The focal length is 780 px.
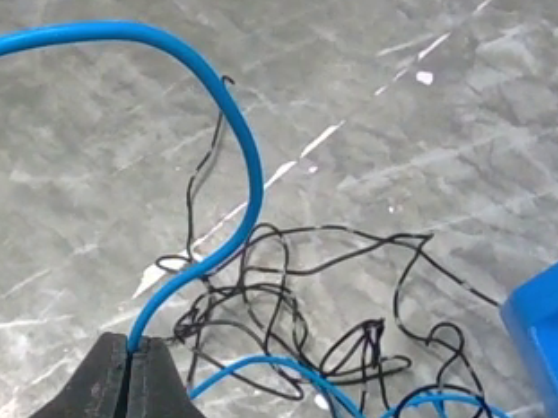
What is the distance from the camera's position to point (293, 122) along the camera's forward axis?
1.129 ft

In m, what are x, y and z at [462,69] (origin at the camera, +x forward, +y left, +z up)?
(0.343, -0.074, 0.058)

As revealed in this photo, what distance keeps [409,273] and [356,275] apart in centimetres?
2.1

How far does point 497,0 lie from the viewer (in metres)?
0.35

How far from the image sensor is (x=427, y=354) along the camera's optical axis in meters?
0.30

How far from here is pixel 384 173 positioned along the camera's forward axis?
0.33 metres

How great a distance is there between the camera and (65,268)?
1.094ft

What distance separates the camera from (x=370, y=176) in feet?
1.09

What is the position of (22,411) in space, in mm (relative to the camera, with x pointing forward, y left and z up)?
(312, 108, -85)

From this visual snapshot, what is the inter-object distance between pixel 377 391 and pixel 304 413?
0.03 m

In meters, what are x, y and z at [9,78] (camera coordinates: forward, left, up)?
(0.373, 0.133, 0.065)

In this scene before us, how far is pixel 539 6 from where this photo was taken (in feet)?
1.14

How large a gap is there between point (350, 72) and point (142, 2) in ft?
0.36

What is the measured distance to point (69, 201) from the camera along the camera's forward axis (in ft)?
1.13

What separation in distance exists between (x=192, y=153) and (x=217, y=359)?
9.3 cm

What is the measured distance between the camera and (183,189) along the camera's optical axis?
0.34m

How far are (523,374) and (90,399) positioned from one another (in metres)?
0.23
